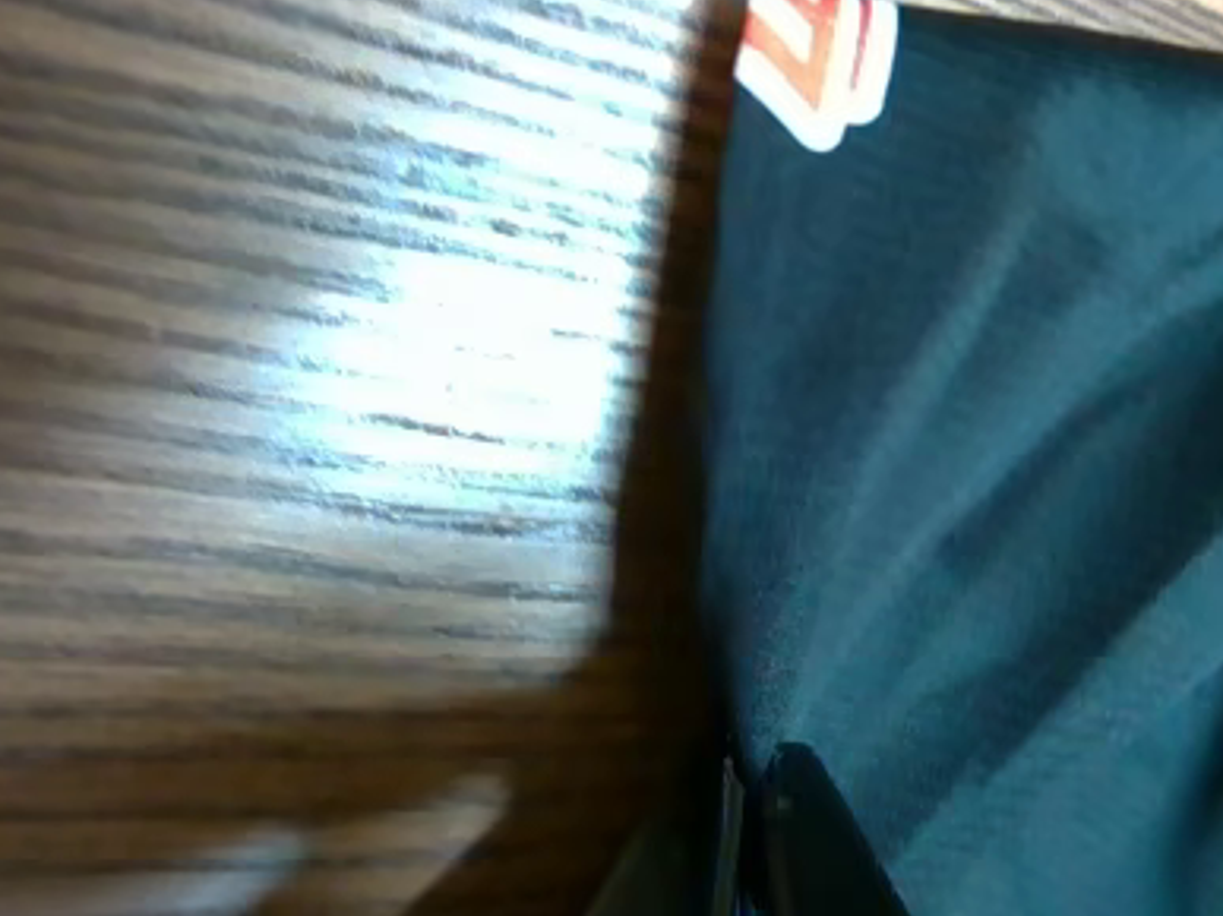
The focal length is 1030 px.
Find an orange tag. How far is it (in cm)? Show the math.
Location: (813, 64)
Edges: (740, 51), (885, 83)
Span in the image = √((885 - 740)² + (83 - 51)²) = 148 px
Real span ≈ 1.5 cm
Depth = focal length · real span / span in the image = 1030 · 1.5 / 148 = 10.4 cm
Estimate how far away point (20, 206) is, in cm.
7.8
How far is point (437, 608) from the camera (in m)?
0.097
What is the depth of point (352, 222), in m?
0.088
